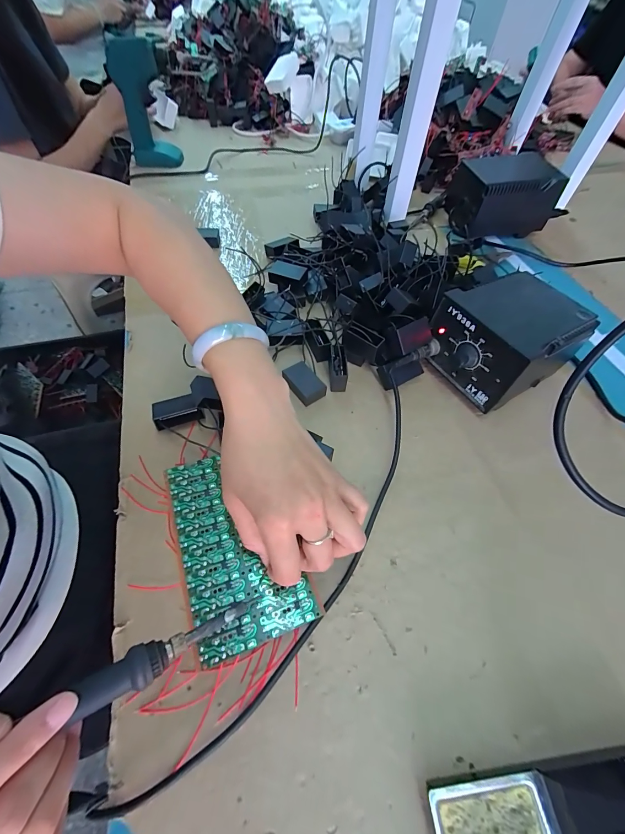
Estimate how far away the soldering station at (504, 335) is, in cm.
36.9
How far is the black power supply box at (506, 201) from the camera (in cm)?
57.6
